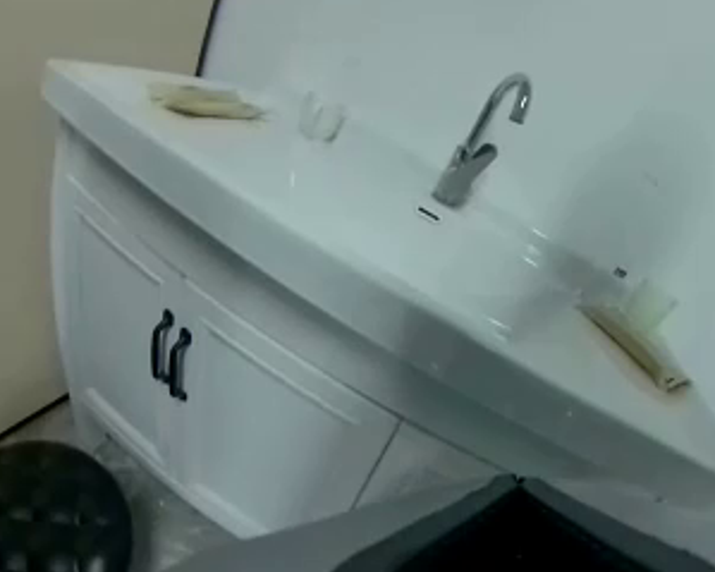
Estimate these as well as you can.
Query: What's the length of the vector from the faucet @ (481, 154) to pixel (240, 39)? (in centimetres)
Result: Best guess: 74.3 cm.
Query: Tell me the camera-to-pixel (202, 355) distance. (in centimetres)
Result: Somewhere near 47.5 cm.
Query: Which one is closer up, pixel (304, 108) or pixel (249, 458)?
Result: Pixel (249, 458) is nearer.
